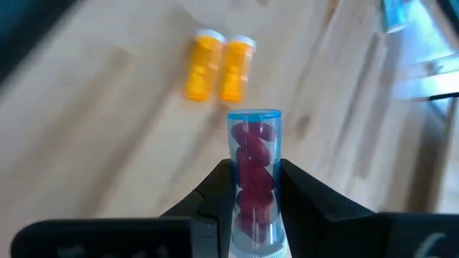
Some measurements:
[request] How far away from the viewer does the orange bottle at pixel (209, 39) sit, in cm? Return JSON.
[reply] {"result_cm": 20.8}
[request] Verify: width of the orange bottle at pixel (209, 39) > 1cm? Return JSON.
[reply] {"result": true}
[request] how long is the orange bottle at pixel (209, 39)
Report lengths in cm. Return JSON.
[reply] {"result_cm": 6.4}
